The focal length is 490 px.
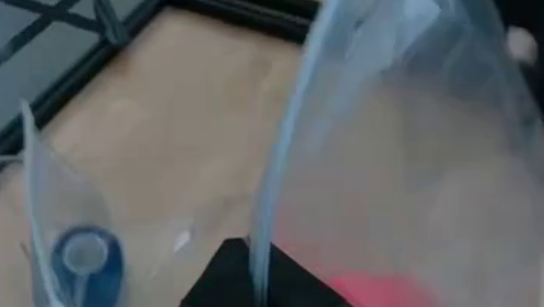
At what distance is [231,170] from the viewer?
0.47m

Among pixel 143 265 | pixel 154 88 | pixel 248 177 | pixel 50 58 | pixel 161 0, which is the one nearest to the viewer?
pixel 143 265

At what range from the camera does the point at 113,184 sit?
442 mm

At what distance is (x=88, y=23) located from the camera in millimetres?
1943

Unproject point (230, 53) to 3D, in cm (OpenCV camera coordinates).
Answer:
(-5.1, -11.7, 58.6)

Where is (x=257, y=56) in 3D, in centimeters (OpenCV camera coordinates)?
(-1.9, -11.3, 58.9)

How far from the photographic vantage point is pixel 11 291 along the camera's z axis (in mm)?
360

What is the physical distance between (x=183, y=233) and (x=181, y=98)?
0.559 ft

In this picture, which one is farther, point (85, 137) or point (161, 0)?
point (161, 0)

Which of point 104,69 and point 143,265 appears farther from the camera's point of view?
point 104,69

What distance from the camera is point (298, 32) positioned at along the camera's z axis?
1.990ft

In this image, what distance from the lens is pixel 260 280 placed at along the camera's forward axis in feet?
0.27

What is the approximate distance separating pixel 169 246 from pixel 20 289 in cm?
12.4

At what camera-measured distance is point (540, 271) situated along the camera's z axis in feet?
1.45

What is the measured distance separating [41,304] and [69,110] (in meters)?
0.22

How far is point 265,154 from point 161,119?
114mm

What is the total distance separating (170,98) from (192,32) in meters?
0.12

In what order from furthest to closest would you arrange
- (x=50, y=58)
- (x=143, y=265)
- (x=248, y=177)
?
1. (x=50, y=58)
2. (x=248, y=177)
3. (x=143, y=265)

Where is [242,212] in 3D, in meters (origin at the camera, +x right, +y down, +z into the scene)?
(-0.028, 0.053, 0.441)

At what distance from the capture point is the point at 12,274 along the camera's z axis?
370 mm

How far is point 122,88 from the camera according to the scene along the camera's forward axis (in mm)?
529

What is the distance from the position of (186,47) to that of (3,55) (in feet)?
4.90
